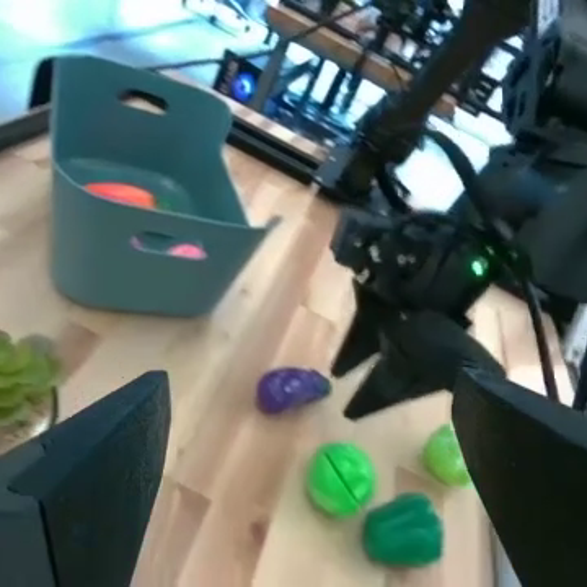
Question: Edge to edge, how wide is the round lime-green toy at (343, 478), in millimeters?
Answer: 49 millimeters

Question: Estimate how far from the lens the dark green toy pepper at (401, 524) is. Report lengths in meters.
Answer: About 0.364 meters.

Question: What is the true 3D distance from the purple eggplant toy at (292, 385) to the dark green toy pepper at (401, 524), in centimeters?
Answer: roughly 13.0 centimeters

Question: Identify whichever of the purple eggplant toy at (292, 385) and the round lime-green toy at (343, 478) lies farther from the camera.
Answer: The purple eggplant toy sits farther back.

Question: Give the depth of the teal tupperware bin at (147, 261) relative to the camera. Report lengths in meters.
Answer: I'd say 0.412 meters.

